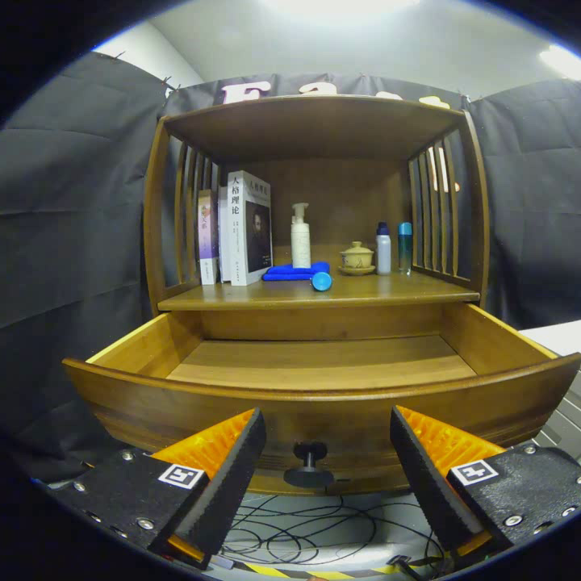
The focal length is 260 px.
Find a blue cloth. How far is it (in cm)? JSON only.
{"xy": [282, 273], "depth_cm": 57.0}
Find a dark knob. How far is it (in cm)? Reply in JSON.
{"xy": [307, 454], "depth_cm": 15.7}
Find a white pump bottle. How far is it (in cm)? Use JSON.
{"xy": [300, 228], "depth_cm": 58.3}
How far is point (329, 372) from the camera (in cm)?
39.3
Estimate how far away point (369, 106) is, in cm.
32.5
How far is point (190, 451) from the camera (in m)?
0.09
